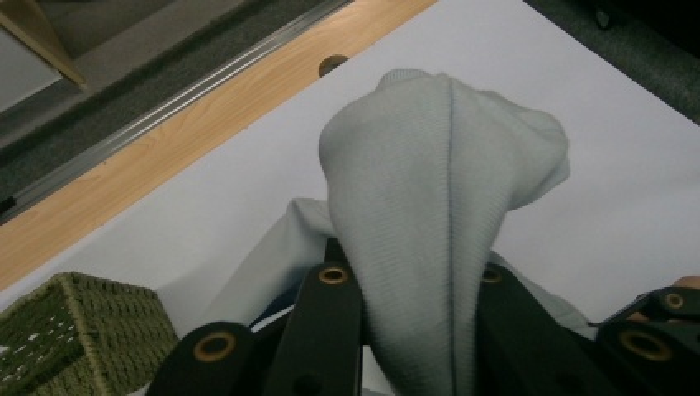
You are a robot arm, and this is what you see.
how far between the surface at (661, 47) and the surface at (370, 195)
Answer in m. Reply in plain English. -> Just about 1.525 metres.
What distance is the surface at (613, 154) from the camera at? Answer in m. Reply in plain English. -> That's 0.386 metres.
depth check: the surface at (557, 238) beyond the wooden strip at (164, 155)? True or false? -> false
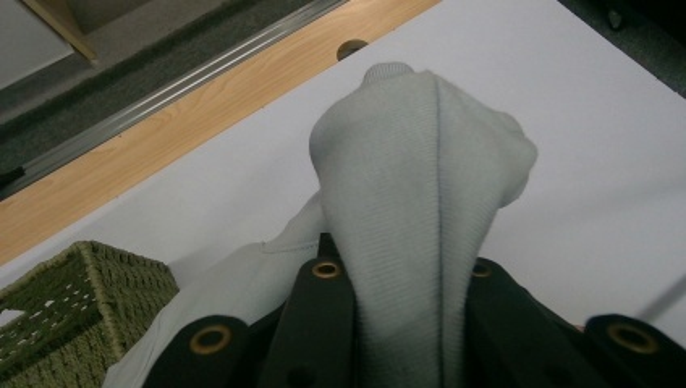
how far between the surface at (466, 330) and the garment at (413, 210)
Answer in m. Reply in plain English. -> Just about 0.026 metres.
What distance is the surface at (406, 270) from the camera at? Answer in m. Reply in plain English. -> That's 0.074 metres.
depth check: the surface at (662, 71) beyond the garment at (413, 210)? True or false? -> true
